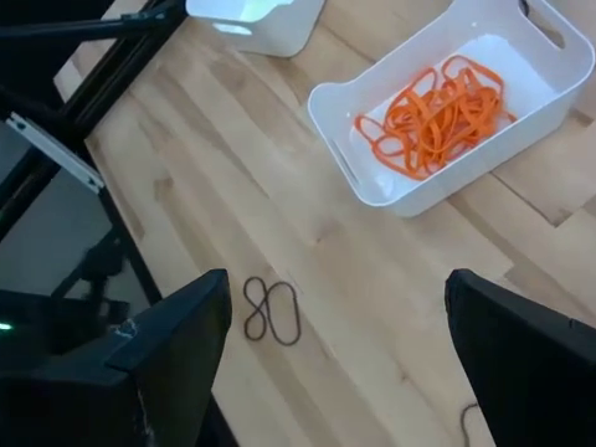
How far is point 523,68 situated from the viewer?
1.191 feet

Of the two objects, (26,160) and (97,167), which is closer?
(97,167)

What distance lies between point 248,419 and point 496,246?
0.969 ft

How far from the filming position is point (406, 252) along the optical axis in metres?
0.380

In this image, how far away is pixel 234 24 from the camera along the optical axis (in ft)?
1.495

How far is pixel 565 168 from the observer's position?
13.12 inches

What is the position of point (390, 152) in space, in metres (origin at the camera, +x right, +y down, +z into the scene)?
(0.093, -0.072, 0.404)

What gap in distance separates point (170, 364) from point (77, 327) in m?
0.593

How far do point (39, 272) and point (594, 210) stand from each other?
0.731 meters

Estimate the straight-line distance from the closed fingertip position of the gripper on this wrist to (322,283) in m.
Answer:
0.307

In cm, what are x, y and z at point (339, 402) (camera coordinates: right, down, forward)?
(3.9, 16.8, 37.8)

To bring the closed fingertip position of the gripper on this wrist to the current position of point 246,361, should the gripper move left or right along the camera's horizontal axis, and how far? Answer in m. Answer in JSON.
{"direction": "left", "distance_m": 0.068}

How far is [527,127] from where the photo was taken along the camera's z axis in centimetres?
29.9

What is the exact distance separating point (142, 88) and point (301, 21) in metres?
0.293

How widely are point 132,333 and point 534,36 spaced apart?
38.9 centimetres

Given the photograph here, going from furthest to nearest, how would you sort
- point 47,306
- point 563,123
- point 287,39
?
1. point 47,306
2. point 287,39
3. point 563,123

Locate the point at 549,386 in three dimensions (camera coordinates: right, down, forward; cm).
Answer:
(4.3, 2.8, 6.8)

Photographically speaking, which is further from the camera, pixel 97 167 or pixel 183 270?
pixel 97 167

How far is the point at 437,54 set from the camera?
1.282ft

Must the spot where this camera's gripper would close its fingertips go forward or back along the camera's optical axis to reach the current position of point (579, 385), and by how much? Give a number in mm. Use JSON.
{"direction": "back", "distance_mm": 47}

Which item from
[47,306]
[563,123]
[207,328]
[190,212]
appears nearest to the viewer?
[207,328]

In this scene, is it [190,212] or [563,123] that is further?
[190,212]

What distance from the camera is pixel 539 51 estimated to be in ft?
1.107

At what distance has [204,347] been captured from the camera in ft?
0.280

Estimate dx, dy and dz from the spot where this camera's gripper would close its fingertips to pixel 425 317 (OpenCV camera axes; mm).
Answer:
(101, 66, 251)

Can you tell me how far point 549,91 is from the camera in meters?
0.348

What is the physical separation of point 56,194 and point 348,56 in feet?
1.704
